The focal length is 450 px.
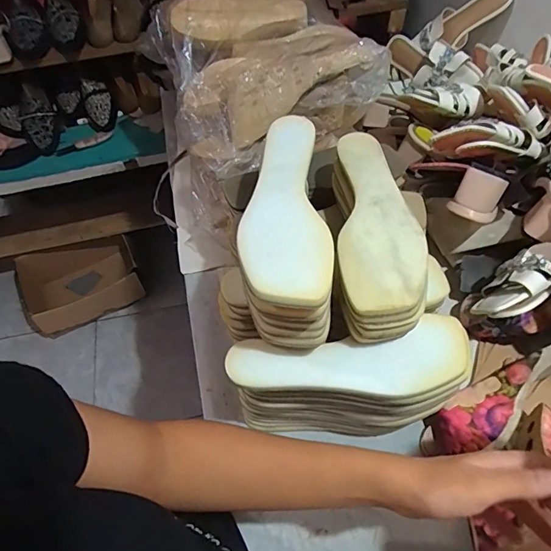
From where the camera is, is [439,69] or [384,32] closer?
[439,69]

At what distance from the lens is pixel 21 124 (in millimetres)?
1134

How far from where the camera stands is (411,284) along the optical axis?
41.1 centimetres

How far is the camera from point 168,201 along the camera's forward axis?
33.11 inches

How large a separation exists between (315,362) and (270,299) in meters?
0.121

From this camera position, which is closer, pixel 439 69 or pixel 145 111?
pixel 439 69

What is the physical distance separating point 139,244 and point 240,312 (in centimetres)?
118.7

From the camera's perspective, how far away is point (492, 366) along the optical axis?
24.10 inches

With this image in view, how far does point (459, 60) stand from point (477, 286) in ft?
1.607

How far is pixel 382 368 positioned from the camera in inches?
17.31

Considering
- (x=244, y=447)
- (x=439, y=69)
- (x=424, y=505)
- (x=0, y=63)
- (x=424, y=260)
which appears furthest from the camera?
(x=0, y=63)

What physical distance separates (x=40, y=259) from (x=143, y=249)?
0.395m

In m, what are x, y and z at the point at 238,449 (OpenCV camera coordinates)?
(-0.030, 0.141, 0.359)

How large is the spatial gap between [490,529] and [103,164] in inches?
42.63

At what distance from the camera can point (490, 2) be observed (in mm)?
884

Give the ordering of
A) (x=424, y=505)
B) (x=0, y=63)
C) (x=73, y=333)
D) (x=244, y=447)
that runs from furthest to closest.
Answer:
1. (x=73, y=333)
2. (x=0, y=63)
3. (x=244, y=447)
4. (x=424, y=505)

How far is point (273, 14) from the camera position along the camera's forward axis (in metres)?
0.705

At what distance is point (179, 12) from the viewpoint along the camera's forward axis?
68.7 cm

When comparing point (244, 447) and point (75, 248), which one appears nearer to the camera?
point (244, 447)

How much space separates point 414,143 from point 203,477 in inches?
23.63

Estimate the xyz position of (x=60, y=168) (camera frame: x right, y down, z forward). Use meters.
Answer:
(-0.564, -0.279, 1.157)

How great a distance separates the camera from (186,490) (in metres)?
0.348

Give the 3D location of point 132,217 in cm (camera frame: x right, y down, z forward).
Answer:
(-50.8, -20.5, 157.1)
